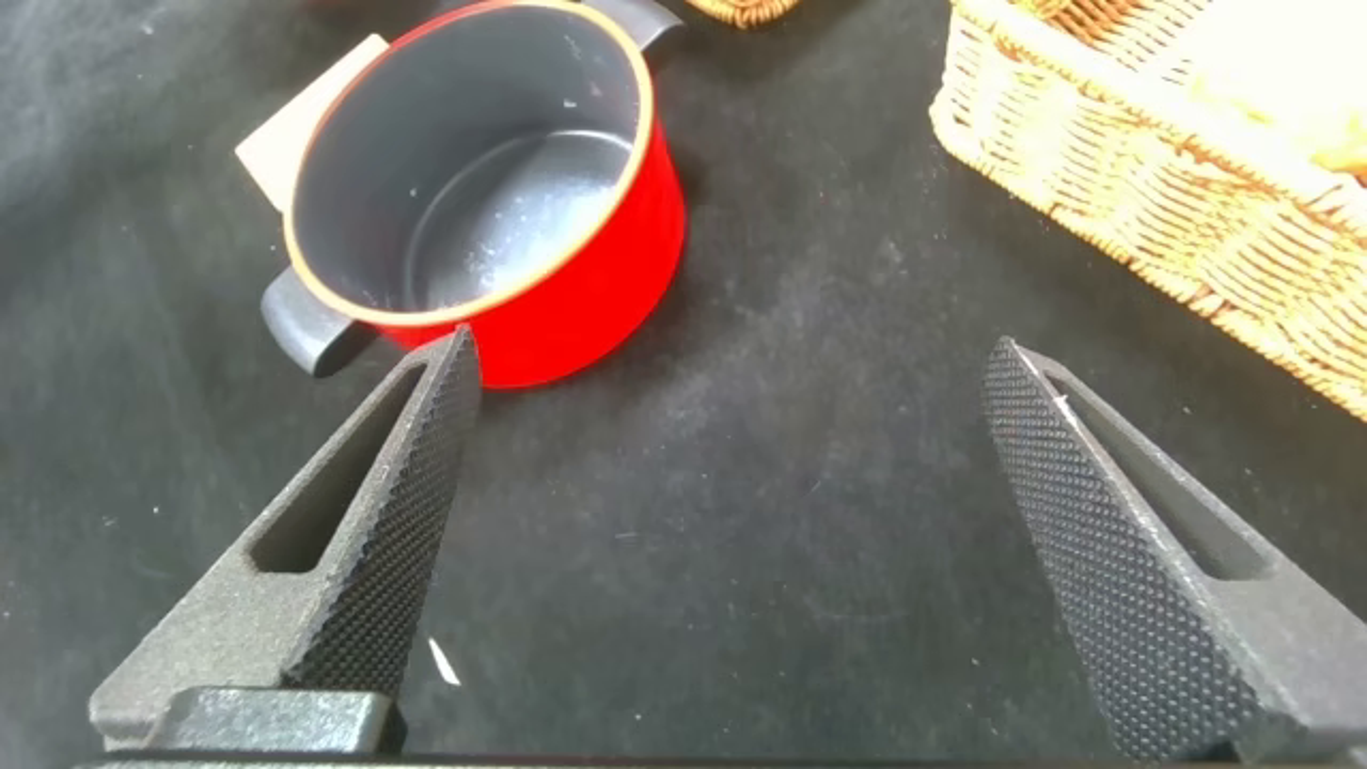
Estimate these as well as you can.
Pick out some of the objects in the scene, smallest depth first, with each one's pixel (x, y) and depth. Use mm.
1. wicker basket: [1083, 112]; 210 mm
2. red pot: [503, 169]; 333 mm
3. beige wooden block: [272, 154]; 356 mm

